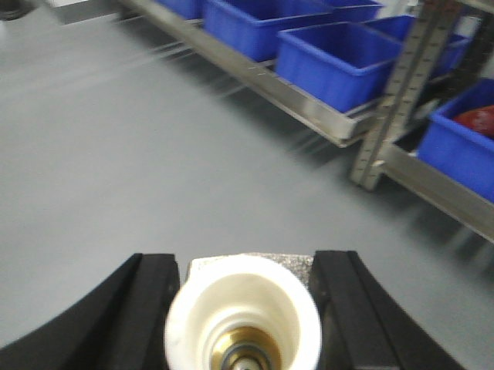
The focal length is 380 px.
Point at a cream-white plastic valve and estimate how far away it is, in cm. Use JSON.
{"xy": [242, 311], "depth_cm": 12.0}
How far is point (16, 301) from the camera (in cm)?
114.2
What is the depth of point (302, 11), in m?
1.88
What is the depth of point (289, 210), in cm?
147.6
